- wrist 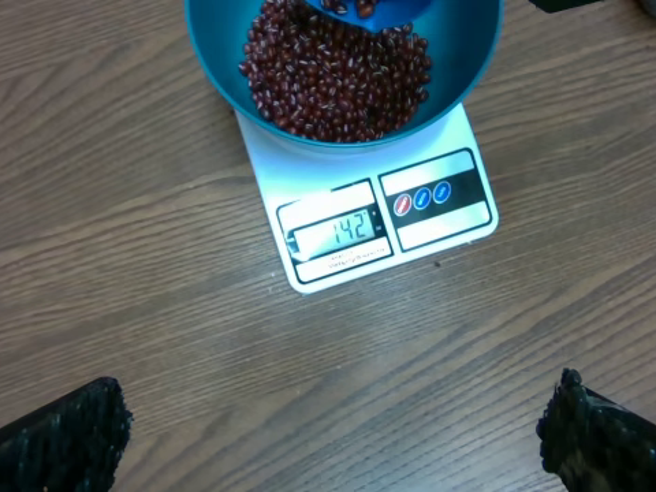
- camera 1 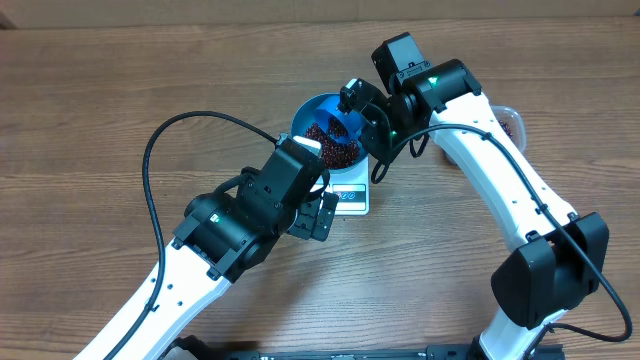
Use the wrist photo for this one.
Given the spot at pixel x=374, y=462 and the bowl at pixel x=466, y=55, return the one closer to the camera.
bowl at pixel x=466, y=55
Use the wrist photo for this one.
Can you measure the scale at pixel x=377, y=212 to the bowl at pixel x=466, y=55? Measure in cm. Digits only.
11.1
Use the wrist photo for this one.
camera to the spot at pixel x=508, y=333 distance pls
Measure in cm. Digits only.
31.1
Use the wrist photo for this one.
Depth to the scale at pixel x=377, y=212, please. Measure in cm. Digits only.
30.3
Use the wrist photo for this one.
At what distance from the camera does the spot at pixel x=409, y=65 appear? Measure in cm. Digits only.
28.3
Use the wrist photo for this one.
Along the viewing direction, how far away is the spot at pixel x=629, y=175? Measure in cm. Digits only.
32.1
